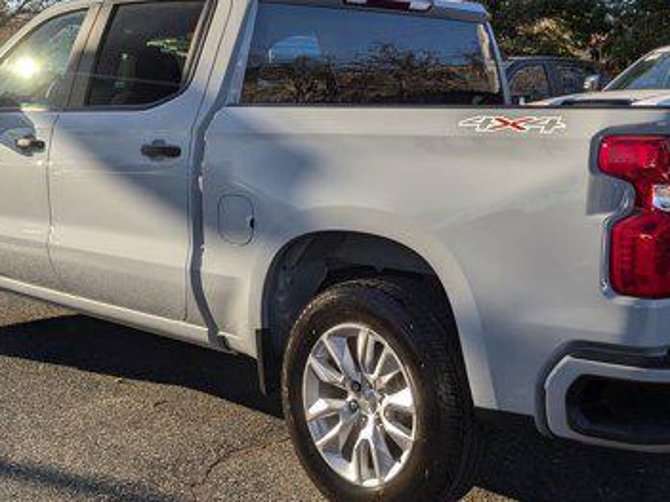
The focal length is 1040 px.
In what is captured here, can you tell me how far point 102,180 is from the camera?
4432 mm

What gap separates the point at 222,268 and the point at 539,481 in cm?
145

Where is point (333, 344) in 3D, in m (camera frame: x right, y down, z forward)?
(-0.01, 0.32, 3.57)

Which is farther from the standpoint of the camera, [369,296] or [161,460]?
[161,460]

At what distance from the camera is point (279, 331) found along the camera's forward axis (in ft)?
13.1

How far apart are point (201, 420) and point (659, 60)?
7.50 metres

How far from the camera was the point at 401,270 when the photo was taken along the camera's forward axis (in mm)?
3589

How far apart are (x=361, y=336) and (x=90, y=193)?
1.62 meters

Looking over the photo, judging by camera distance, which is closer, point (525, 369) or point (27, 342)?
point (525, 369)

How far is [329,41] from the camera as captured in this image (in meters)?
4.36

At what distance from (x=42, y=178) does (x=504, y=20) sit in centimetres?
2146

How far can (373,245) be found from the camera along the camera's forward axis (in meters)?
3.58

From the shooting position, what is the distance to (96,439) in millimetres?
4318

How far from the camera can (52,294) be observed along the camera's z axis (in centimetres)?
490

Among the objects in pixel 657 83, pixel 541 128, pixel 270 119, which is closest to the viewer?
pixel 541 128

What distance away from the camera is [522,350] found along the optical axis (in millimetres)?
3067

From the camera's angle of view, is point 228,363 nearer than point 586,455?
No

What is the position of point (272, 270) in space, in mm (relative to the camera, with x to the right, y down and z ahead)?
(-229, 69, 3799)

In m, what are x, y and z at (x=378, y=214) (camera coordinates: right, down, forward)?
(0.14, -0.12, 3.38)

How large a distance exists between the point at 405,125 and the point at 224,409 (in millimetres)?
1952

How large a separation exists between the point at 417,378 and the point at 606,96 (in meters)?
6.67

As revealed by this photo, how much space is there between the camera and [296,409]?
12.2 ft

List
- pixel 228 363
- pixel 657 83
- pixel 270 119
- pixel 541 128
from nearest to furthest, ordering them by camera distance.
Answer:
pixel 541 128 → pixel 270 119 → pixel 228 363 → pixel 657 83
